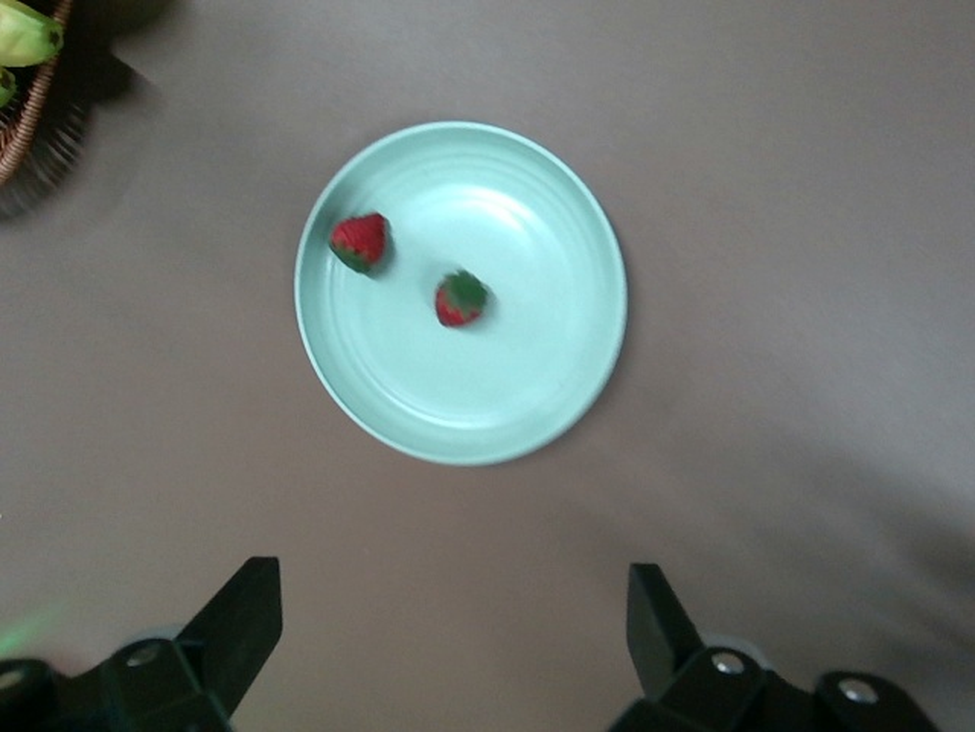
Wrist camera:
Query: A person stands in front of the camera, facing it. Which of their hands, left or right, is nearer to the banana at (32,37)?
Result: right
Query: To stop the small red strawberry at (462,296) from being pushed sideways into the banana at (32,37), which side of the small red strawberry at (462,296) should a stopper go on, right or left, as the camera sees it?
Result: left
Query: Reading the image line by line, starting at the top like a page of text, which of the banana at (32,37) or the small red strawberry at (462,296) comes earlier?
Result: the banana
